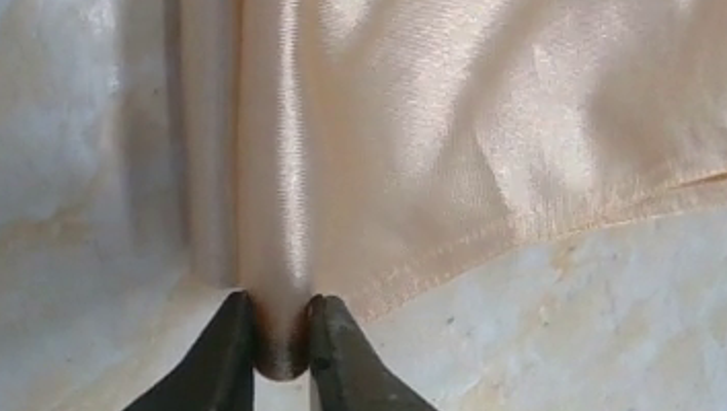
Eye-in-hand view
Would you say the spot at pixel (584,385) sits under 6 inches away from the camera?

No.

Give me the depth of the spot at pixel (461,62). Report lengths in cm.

19.1 centimeters.

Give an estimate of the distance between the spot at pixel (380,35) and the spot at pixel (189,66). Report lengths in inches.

1.7 inches.

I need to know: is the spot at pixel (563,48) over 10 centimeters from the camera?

Yes.

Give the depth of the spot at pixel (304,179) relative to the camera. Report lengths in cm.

16.0 centimeters.

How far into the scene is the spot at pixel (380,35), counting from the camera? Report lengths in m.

0.175 meters.

